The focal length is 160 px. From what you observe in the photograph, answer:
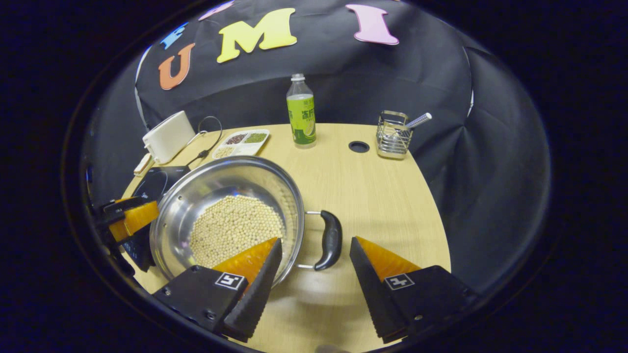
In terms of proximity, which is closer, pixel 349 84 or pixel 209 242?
pixel 209 242

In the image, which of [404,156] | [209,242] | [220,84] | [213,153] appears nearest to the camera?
[209,242]

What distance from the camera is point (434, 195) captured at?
73.8 centimetres

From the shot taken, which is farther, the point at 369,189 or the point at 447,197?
the point at 447,197

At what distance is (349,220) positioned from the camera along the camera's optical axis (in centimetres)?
24.7

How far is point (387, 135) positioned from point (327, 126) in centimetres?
22.6

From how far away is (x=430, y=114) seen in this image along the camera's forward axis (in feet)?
0.692

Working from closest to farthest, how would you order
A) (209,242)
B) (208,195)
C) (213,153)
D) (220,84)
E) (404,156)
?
1. (209,242)
2. (208,195)
3. (404,156)
4. (213,153)
5. (220,84)

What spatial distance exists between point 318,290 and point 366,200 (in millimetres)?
190

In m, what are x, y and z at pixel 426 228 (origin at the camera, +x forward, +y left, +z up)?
(0.213, -0.194, -0.096)

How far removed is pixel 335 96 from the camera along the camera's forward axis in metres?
0.530

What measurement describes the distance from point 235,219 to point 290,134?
13.37 inches

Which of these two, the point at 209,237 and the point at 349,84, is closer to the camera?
the point at 209,237

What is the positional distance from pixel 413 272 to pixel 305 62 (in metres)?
0.667

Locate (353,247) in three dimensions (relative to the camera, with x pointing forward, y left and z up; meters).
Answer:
(0.128, -0.035, -0.070)

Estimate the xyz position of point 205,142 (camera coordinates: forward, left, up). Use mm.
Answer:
(499, 435, 171)

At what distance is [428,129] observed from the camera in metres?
0.539

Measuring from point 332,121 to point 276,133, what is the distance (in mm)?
257

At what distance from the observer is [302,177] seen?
33.0 centimetres

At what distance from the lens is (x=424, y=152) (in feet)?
2.077

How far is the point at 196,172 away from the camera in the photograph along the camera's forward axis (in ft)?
0.812

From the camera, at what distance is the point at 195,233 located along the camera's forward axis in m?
0.221

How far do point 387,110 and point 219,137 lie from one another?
67.0 centimetres
